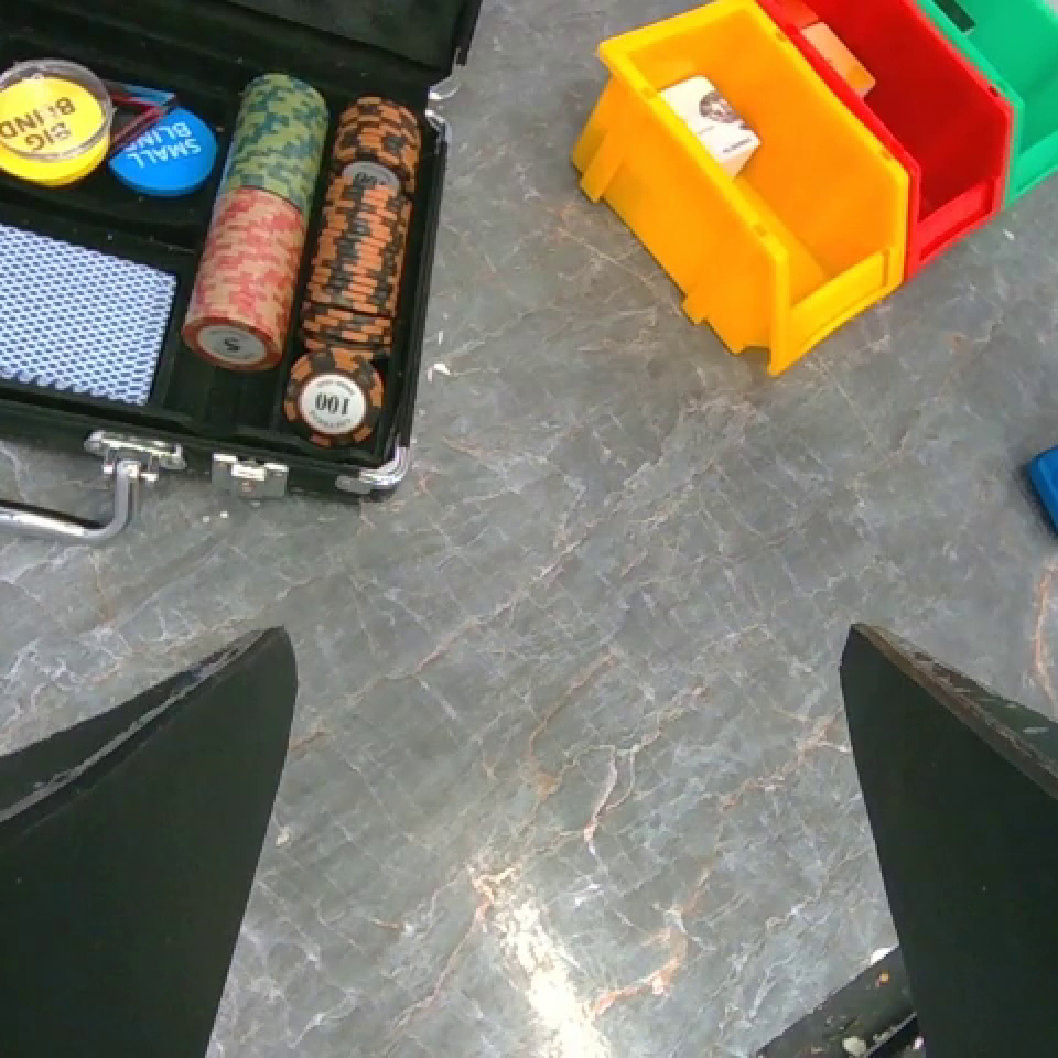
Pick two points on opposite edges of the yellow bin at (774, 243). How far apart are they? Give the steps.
Actual size ≈ 13.0 cm
Edges: (648, 250), (832, 96)
Apparent size = √((832 - 648)² + (250 - 96)²) = 240 px
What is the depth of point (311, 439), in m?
0.407
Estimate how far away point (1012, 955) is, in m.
0.093
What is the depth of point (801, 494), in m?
0.506
